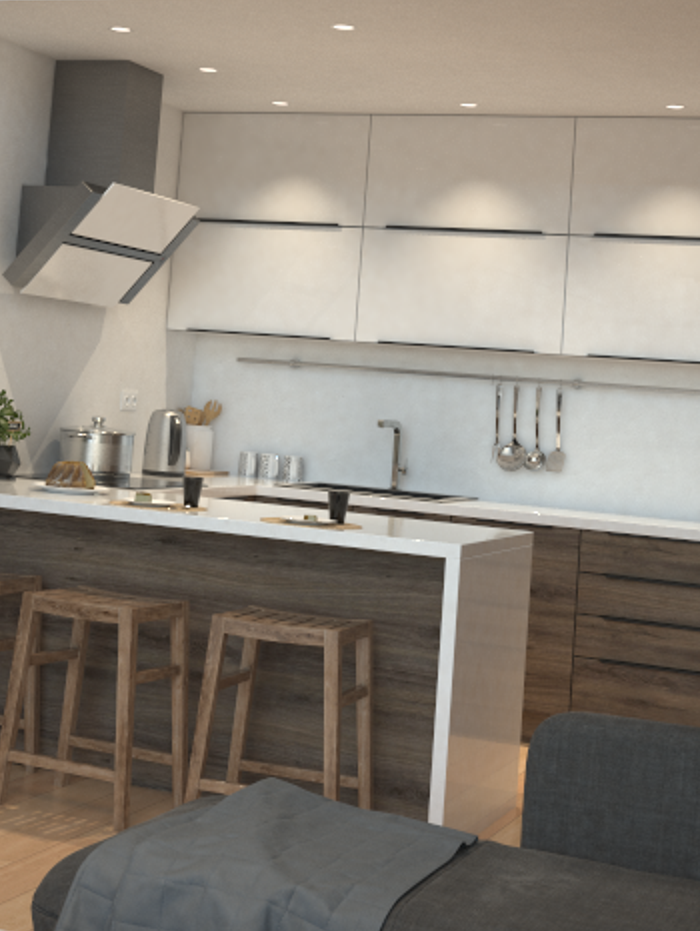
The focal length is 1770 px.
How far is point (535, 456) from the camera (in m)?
7.20
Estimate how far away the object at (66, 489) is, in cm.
577.8
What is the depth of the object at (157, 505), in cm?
545.7
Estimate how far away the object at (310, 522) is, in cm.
522.6
